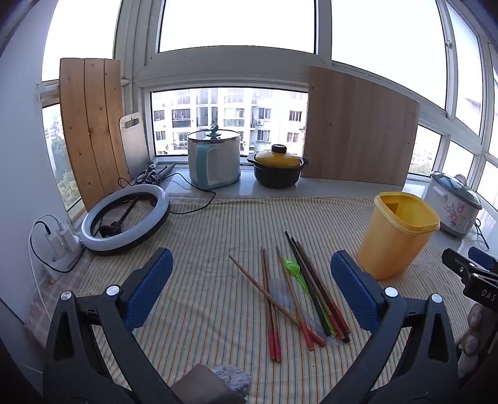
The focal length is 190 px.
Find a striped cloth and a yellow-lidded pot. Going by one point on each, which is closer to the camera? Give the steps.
Striped cloth: at (206, 317), depth ≈ 23.4 cm
Yellow-lidded pot: at (277, 157), depth ≈ 57.4 cm
Compare the depths: 23.4 < 57.4
Closer: striped cloth
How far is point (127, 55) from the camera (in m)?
0.453
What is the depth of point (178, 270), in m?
0.305
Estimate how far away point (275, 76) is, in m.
0.557
